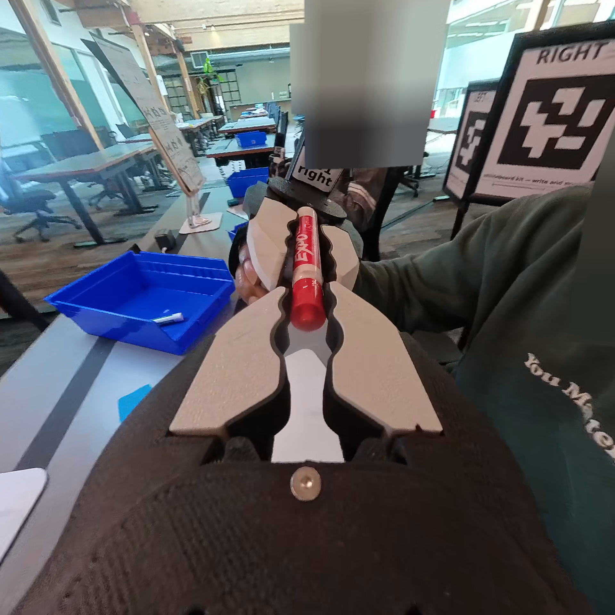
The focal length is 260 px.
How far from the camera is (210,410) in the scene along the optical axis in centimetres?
6.8

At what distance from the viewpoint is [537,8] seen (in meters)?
3.955

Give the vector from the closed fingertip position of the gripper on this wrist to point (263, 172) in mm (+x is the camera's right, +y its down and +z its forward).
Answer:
(-254, -762, 1333)

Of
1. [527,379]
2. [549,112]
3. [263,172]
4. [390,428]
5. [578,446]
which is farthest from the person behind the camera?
[263,172]

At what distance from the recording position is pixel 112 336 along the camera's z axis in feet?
1.772

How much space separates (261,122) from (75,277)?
288.9 cm

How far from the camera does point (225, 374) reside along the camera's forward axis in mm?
78

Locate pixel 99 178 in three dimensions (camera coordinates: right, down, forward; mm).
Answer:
(-2185, -1359, 2714)

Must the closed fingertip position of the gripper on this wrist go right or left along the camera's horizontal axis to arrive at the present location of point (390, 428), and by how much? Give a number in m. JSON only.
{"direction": "right", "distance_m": 0.021}

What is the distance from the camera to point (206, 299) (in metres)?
0.640

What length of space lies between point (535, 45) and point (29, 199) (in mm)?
4530

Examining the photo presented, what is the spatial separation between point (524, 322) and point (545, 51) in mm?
556

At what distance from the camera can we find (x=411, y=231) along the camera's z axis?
2.563 m

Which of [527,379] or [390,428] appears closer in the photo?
[390,428]

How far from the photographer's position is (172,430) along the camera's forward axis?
0.207 ft

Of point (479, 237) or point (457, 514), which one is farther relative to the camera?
point (479, 237)

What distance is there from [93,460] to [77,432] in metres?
0.068

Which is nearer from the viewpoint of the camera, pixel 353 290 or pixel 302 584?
pixel 302 584

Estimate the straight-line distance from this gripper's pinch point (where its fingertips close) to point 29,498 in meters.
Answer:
0.469

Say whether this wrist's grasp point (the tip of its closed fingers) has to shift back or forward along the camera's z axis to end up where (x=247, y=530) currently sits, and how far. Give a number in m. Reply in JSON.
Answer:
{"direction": "back", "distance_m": 0.100}

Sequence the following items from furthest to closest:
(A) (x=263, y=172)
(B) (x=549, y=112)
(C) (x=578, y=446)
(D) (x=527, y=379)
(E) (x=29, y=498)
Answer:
(A) (x=263, y=172)
(B) (x=549, y=112)
(E) (x=29, y=498)
(D) (x=527, y=379)
(C) (x=578, y=446)

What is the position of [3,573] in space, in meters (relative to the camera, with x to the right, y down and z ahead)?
(-0.326, 0.284, 0.276)

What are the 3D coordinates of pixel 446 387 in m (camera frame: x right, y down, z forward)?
(0.040, 0.023, 0.075)

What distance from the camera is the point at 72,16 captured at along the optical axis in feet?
15.371

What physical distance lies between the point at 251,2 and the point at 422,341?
23.639 feet

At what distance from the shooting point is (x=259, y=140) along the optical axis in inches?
106.46

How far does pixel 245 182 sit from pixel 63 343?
1.118 metres
